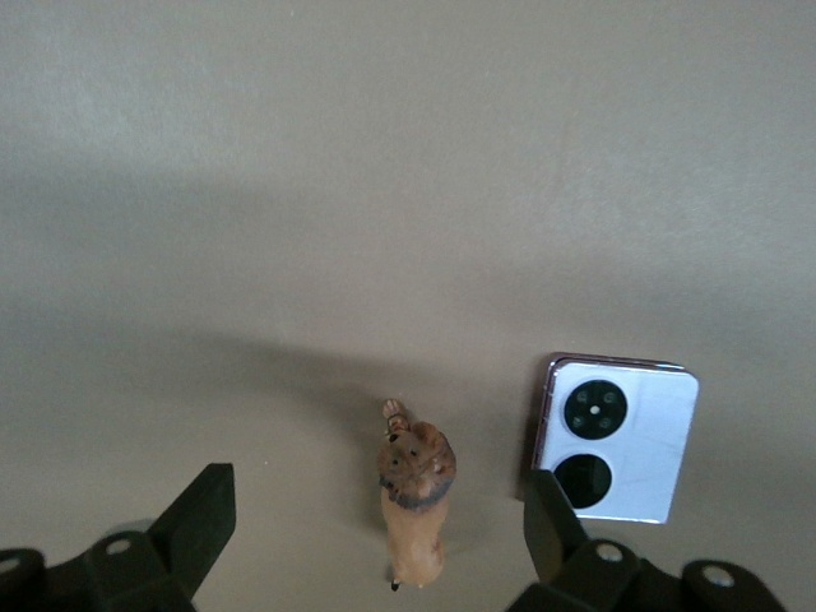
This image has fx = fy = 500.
Compute the up-down displacement of the phone from the gripper's pointing axis in the gripper's own frame. Give it in mm. Digits only. Positive means down.
-5

How far ahead, along the approach direction, is the phone from the gripper fingers? Give it in mm. Digits only.
78

How much lateral travel brings the tool tip in line with the phone? Give it in mm. Digits only. Use signs: + is right.
111

